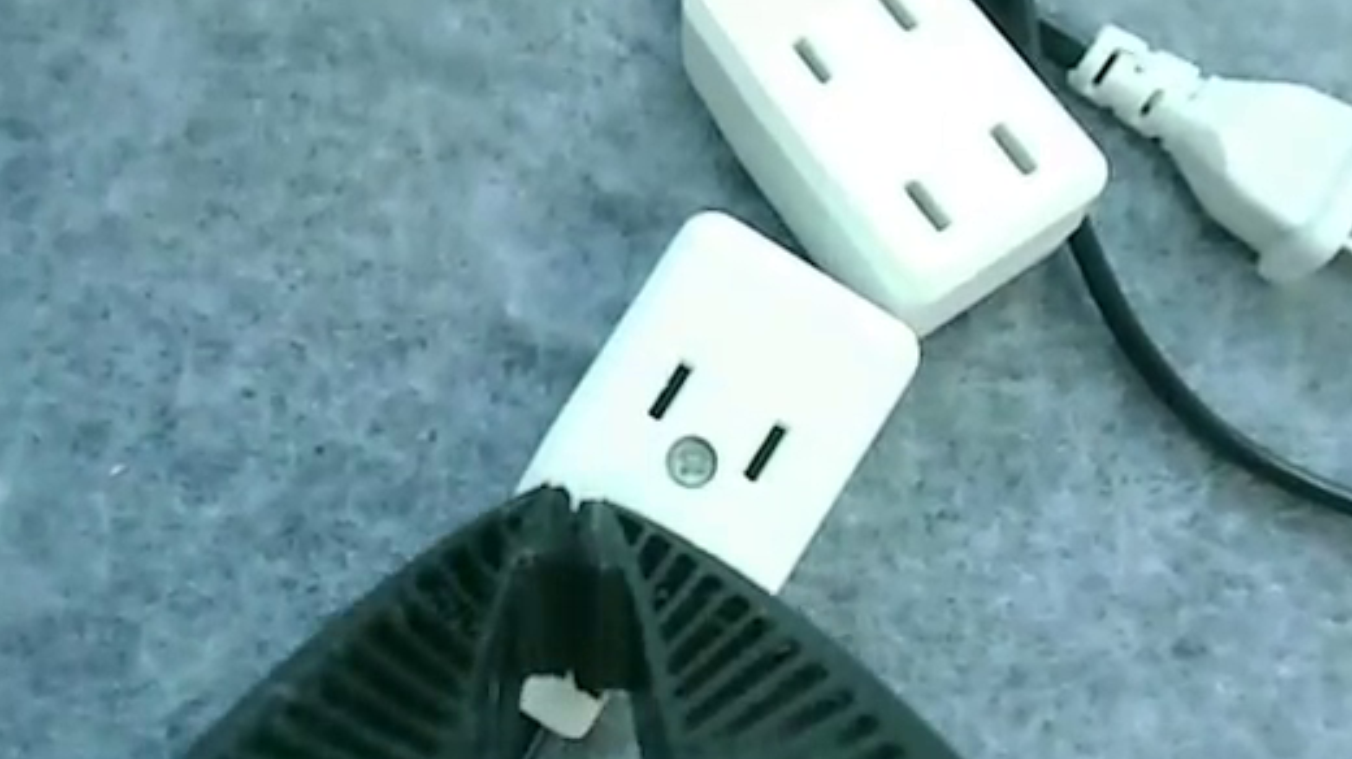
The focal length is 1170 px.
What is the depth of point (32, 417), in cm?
13.3
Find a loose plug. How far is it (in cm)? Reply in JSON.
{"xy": [1270, 170], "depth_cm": 14.1}
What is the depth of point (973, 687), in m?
0.135
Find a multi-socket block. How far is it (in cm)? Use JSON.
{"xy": [890, 107], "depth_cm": 12.8}
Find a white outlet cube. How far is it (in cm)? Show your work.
Pixel: (718, 391)
Edge pixels: (657, 522), (814, 268)
Apparent size = √((814 - 657)² + (522 - 268)²) = 299 px
Physical size ≈ 3.0 cm
Distance from the camera = focal length × physical size / apparent size = 1170 × 3.0 / 299 = 11.7 cm
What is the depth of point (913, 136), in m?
0.127
